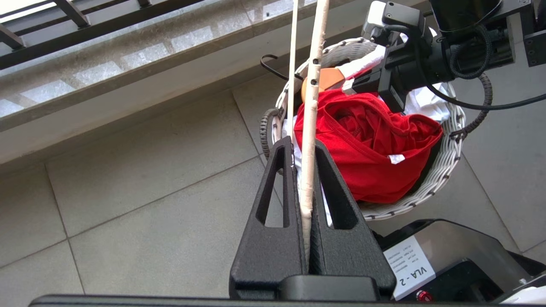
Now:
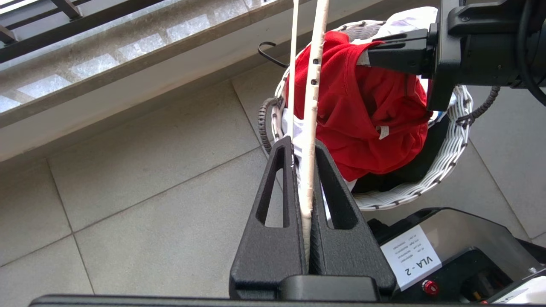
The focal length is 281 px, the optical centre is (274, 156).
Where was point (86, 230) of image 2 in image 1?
[81, 236]
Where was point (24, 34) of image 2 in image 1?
[32, 41]
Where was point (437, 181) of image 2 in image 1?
[431, 192]
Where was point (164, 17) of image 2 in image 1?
[169, 28]
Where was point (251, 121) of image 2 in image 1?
[250, 131]
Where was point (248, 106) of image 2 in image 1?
[248, 116]
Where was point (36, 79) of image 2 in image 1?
[40, 84]
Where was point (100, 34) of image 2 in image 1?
[106, 42]
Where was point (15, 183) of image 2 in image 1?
[11, 187]
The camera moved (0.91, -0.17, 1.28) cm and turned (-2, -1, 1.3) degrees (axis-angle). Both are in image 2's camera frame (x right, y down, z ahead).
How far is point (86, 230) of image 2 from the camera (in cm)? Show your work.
Match in image 1: (81, 236)
Lens distortion: small
Corrected for the turn = (81, 236) rotated by (2, 1, -1.3) degrees = (92, 229)
Shift in x = 92 − 86 = 6 px, too small to triangulate
Depth ≈ 82.6 cm
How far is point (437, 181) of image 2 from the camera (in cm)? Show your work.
Match in image 1: (431, 192)
Lens distortion: small
Corrected for the turn = (431, 192) rotated by (2, 1, -1.3) degrees = (438, 179)
Shift in y = 179 − 181 = -2 px, too small to triangulate
Depth ≈ 51.6 cm
